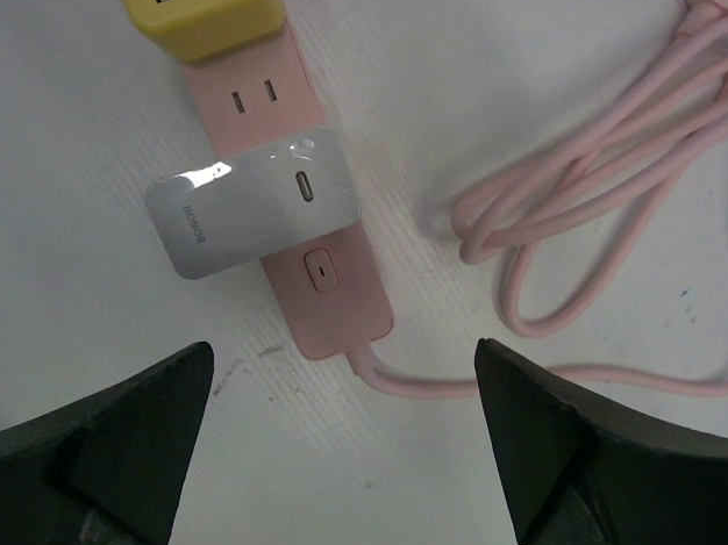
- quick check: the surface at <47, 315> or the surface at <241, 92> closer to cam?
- The surface at <241, 92>
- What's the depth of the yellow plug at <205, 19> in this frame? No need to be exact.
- 124 millimeters
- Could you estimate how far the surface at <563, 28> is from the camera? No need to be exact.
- 203 millimeters
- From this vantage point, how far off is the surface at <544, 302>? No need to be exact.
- 232 millimeters
